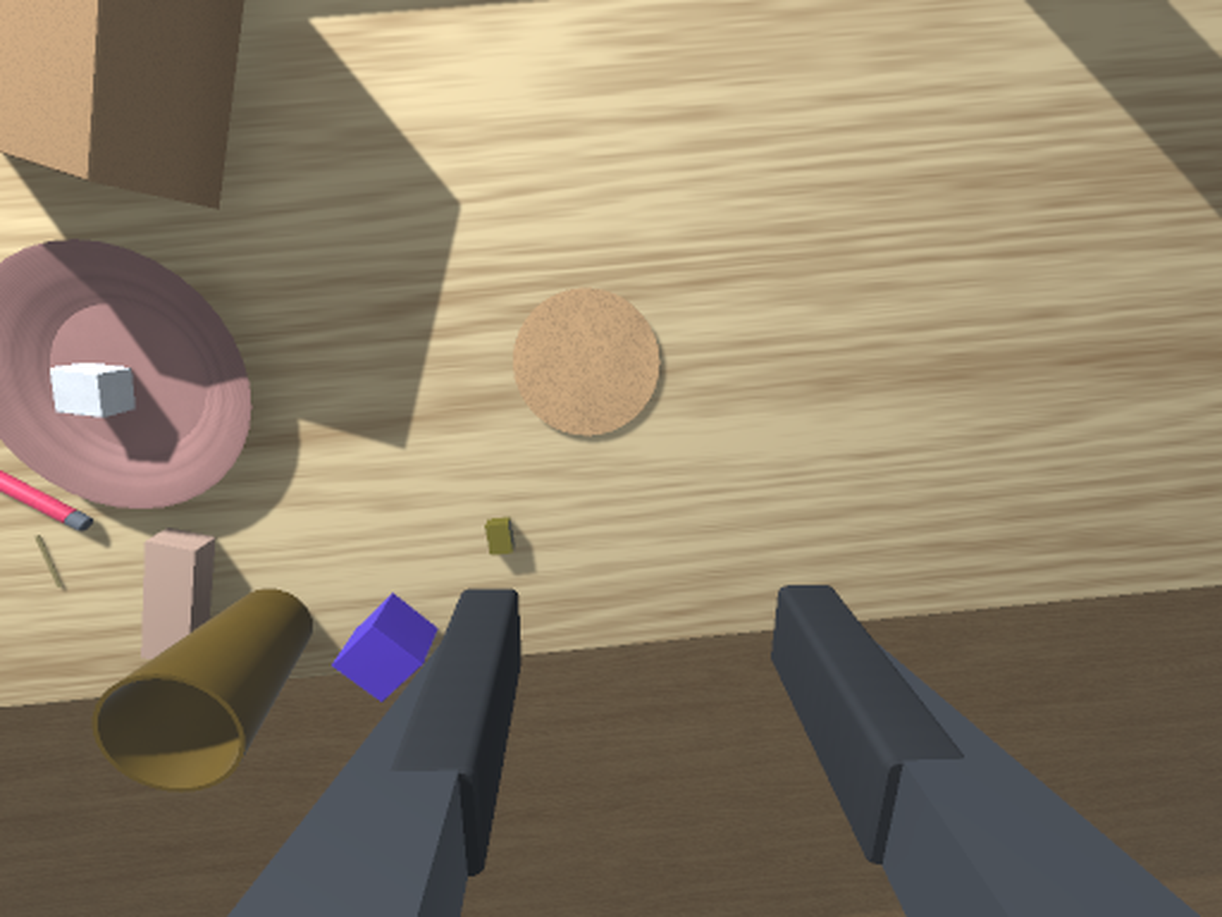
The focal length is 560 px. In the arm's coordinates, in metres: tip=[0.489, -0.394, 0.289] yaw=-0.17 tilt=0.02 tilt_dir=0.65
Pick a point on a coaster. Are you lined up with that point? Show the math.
Coaster: at (585, 361)
Spot straight below the gripper: (600, 375)
Gap right in the picture ≈ -0.010 m
Gap up in the picture ≈ 0.009 m
Picture right, in the arm's axes = (cos(yaw), sin(yaw)) = (cos(-0.17), sin(-0.17)) = (0.986, -0.169)
Picture up, in the arm's axes = (-sin(yaw), cos(yaw)) = (0.169, 0.986)
Move = gap right * picture right + gap up * picture up = -0.010 * (0.986, -0.169) + 0.009 * (0.169, 0.986) = (-0.008, 0.011) m
New position = tip + move = (0.489, -0.394) + (-0.008, 0.011) = (0.481, -0.383) m
Length of the move = sqrt((-0.008)^2 + 0.011^2) = 0.014 m
Lined up (within 0.02 m)? 0.014 < 0.02, so yes
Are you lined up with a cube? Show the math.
Cube: at (387, 648)
Spot straight below the gripper: (600, 375)
Gap right in the picture ≈ -0.149 m
Gap up in the picture ≈ -0.185 m
Picture right, in the arm's axes = (cos(yaw), sin(yaw)) = (cos(-0.17), sin(-0.17)) = (0.986, -0.169)
Picture up, in the arm's axes = (-sin(yaw), cos(yaw)) = (0.169, 0.986)
Move = gap right * picture right + gap up * picture up = -0.149 * (0.986, -0.169) + (-0.185) * (0.169, 0.986) = (-0.178, -0.157) m
New position = tip + move = (0.489, -0.394) + (-0.178, -0.157) = (0.311, -0.551) m
Length of the move = sqrt((-0.178)^2 + (-0.157)^2) = 0.237 m
Lined up (within 0.02 m)? 0.237 >= 0.02, so no
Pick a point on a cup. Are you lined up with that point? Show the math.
Cup: at (189, 722)
Spot straight below the gripper: (600, 375)
Gap right in the picture ≈ -0.271 m
Gap up in the picture ≈ -0.218 m
Picture right, in the arm's axes = (cos(yaw), sin(yaw)) = (cos(-0.17), sin(-0.17)) = (0.986, -0.169)
Picture up, in the arm's axes = (-sin(yaw), cos(yaw)) = (0.169, 0.986)
Move = gap right * picture right + gap up * picture up = -0.271 * (0.986, -0.169) + (-0.218) * (0.169, 0.986) = (-0.304, -0.169) m
New position = tip + move = (0.489, -0.394) + (-0.304, -0.169) = (0.185, -0.563) m
Length of the move = sqrt((-0.304)^2 + (-0.169)^2) = 0.348 m
Lined up (within 0.02 m)? 0.348 >= 0.02, so no
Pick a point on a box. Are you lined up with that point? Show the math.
Box: at (122, 91)
Spot straight below the gripper: (600, 375)
Gap right in the picture ≈ -0.223 m
Gap up in the picture ≈ 0.142 m
Picture right, in the arm's axes = (cos(yaw), sin(yaw)) = (cos(-0.17), sin(-0.17)) = (0.986, -0.169)
Picture up, in the arm's axes = (-sin(yaw), cos(yaw)) = (0.169, 0.986)
Move = gap right * picture right + gap up * picture up = -0.223 * (0.986, -0.169) + 0.142 * (0.169, 0.986) = (-0.196, 0.178) m
New position = tip + move = (0.489, -0.394) + (-0.196, 0.178) = (0.293, -0.216) m
Length of the move = sqrt((-0.196)^2 + 0.178^2) = 0.265 m
Lined up (within 0.02 m)? 0.265 >= 0.02, so no
